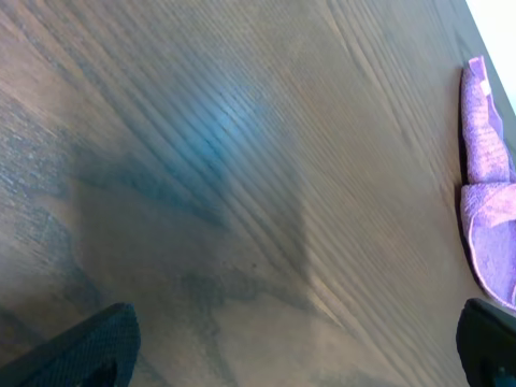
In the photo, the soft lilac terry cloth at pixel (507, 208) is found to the right of the gripper.
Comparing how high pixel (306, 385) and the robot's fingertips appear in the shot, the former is lower.
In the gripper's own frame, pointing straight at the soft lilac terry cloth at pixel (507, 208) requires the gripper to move down.
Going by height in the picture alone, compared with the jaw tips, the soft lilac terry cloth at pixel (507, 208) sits higher.
